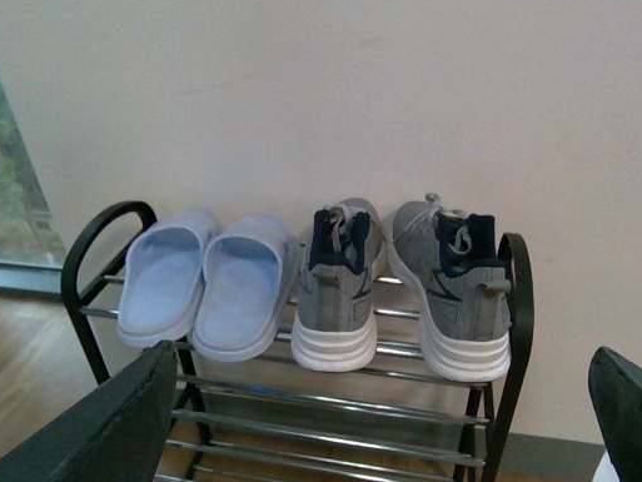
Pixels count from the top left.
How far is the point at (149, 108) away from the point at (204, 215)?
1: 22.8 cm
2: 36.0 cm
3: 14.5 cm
3: 14.5 cm
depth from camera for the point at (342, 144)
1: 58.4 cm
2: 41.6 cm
1: 58.4 cm
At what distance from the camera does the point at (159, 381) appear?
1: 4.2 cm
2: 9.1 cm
2: 9.1 cm
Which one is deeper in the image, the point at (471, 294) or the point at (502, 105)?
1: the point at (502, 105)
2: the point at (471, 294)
1: the point at (502, 105)
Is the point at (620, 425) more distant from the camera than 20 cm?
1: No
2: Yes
1: No
